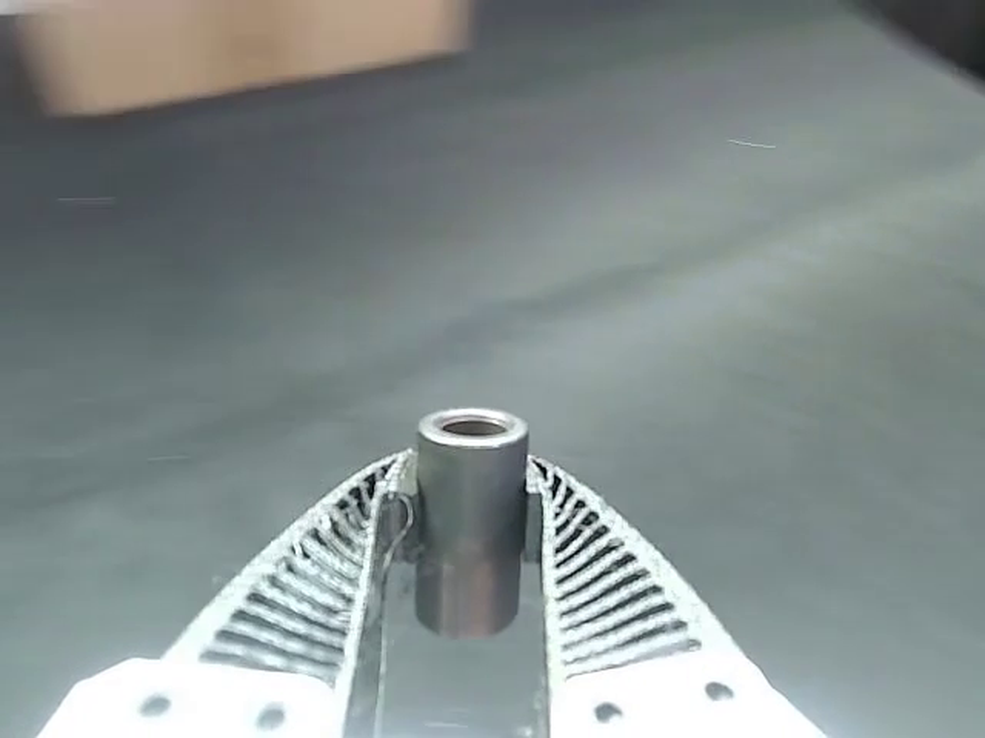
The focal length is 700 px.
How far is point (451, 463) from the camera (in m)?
0.113
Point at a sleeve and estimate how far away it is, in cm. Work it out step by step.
Position in the image: (470, 531)
Endpoints: (473, 409), (473, 635)
Apparent span = 635 - 409 = 226 px
True span ≈ 3.9 cm
Depth = focal length × true span / apparent span = 700 × 3.9 / 226 = 12.1 cm
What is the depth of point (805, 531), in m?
0.222
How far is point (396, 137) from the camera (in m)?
0.329
